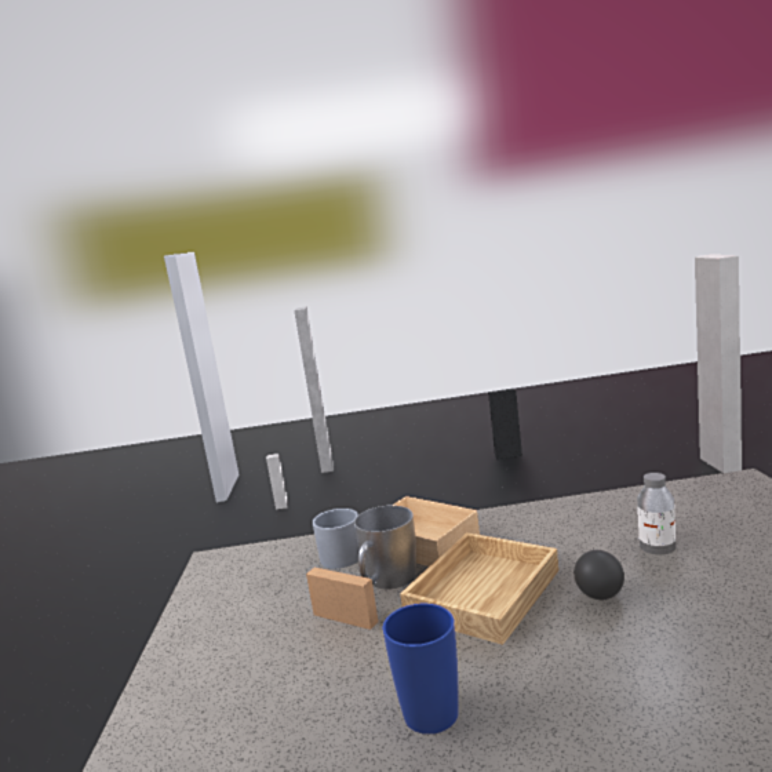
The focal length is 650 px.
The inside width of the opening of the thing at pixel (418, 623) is 2.9 in.
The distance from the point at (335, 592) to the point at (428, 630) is 8.2 in.
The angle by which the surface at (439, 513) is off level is 90 degrees.
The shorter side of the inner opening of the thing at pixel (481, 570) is 5.5 in.
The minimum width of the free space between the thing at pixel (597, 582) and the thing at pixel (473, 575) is 1.7 in.
